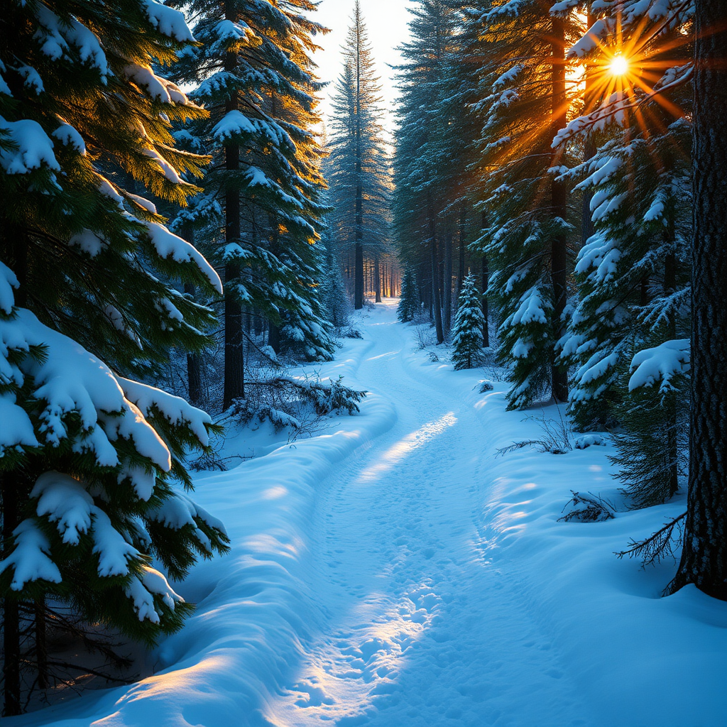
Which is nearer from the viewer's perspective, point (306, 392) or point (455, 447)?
point (455, 447)

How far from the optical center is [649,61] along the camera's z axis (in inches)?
235

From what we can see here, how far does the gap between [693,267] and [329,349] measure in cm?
2023

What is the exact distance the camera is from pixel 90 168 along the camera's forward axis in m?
3.32

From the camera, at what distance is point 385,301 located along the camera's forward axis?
61.7 meters

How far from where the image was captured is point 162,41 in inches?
137

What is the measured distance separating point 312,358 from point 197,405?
10114 millimetres

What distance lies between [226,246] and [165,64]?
6.26m

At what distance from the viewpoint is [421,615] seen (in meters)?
4.26

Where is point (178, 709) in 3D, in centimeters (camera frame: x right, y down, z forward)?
(-113, 212, 257)

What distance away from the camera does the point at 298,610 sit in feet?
13.6

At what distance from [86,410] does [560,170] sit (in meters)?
11.6

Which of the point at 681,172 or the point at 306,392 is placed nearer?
the point at 681,172

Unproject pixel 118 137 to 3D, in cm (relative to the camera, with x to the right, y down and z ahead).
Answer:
(-217, -200, 372)

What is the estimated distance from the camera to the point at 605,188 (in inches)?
258

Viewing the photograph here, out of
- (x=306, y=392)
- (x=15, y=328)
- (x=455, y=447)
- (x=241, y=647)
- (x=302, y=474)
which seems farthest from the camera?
(x=306, y=392)

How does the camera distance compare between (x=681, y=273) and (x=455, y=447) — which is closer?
(x=681, y=273)

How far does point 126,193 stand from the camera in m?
3.63

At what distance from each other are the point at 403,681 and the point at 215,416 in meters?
8.96

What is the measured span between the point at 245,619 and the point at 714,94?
18.7 feet

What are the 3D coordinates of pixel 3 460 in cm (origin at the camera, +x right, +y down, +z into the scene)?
(-189, 51, 220)

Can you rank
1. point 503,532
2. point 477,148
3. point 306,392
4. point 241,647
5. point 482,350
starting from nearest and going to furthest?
1. point 241,647
2. point 503,532
3. point 306,392
4. point 477,148
5. point 482,350

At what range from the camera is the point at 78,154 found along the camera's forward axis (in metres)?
3.13
